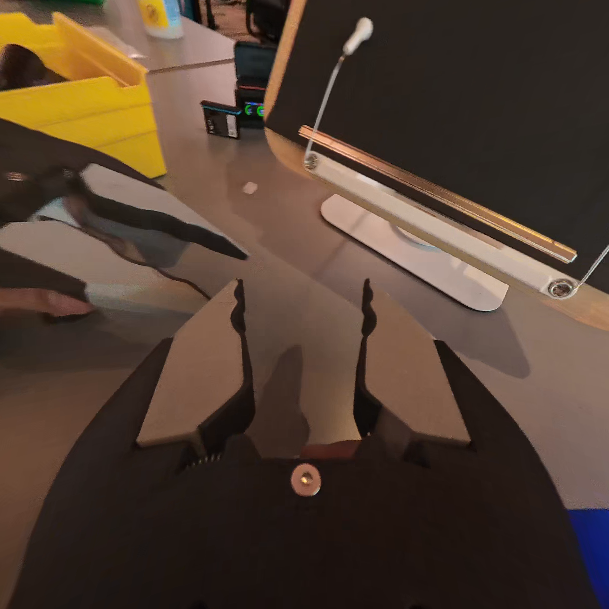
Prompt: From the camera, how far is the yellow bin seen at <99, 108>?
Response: 23.3cm

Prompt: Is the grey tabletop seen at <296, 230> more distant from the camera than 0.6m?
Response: nope

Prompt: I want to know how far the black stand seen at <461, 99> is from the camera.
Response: 16.6cm

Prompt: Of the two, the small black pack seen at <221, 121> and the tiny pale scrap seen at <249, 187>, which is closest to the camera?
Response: the tiny pale scrap

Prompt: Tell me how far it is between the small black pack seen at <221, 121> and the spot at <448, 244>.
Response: 37.3cm

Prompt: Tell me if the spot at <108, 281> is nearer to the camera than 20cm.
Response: yep

